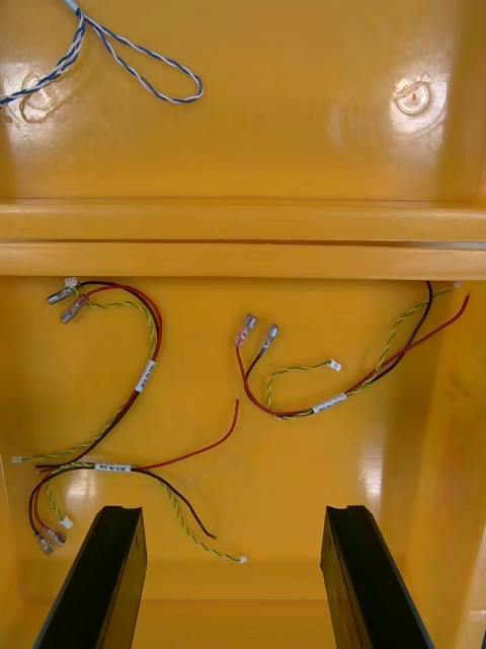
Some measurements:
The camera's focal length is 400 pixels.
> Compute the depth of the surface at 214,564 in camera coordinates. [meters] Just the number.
0.306
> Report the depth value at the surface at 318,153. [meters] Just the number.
0.229
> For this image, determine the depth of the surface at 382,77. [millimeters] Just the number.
219
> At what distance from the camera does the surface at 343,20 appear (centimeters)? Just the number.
21.1
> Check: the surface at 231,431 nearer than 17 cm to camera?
nope
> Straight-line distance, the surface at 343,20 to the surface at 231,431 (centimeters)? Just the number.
25.2
